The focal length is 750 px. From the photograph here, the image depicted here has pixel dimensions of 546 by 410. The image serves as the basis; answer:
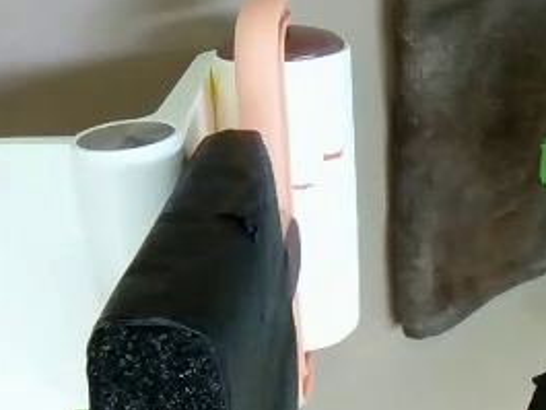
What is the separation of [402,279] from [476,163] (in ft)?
0.214

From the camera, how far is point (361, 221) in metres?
0.327

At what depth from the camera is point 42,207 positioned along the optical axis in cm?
18.4

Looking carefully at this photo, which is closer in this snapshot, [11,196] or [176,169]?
[176,169]

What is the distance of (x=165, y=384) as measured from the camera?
104mm

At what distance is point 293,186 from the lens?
0.719 feet

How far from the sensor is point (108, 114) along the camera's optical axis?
246 millimetres

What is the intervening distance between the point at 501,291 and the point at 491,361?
0.186 ft

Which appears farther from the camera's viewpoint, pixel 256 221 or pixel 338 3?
pixel 338 3

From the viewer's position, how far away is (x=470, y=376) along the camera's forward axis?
41.3cm

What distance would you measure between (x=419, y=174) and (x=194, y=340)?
0.239 meters

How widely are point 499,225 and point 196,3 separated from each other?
202 mm

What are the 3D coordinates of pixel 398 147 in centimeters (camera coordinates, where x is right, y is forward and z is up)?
(5.5, 32.3, 2.5)

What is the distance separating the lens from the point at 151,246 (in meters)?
0.123

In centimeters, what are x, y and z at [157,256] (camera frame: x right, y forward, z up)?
(-1.8, 11.8, -0.8)

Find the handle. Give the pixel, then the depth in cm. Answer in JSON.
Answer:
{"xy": [207, 388], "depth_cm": 10.5}

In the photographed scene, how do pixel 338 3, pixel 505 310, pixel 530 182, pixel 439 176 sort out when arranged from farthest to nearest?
pixel 505 310 → pixel 530 182 → pixel 439 176 → pixel 338 3

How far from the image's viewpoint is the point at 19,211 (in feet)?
0.611
